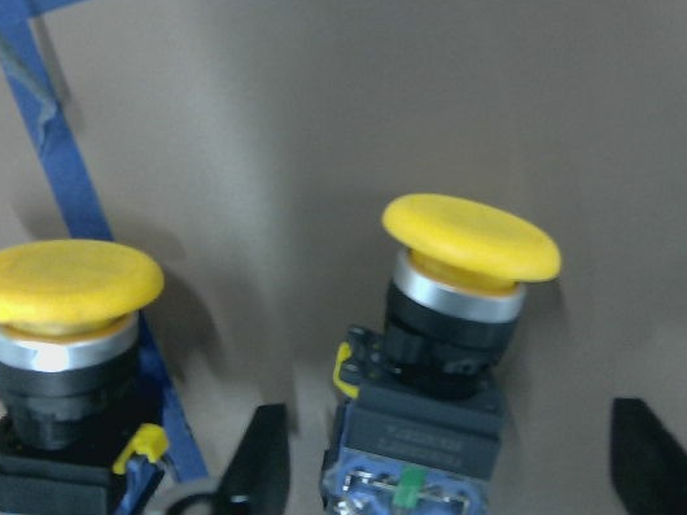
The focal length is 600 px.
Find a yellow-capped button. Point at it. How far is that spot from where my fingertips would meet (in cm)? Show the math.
Where the fingertips would meet: at (445, 421), depth ≈ 16.0 cm
Yellow-capped button: at (471, 245), depth ≈ 11.8 cm
Forward = object depth - fingertip depth = 11.8 - 16.0 = -4.2 cm
Right of the fingertips ≈ 0.2 cm
Down from the fingertips ≈ -5.0 cm
Distance = √(forward² + right² + down²) = √((-4.2)² + 0.2² + (-5.0)²) = 6.5 cm
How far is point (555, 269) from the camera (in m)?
0.125
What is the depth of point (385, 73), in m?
0.145
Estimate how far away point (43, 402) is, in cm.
12.3
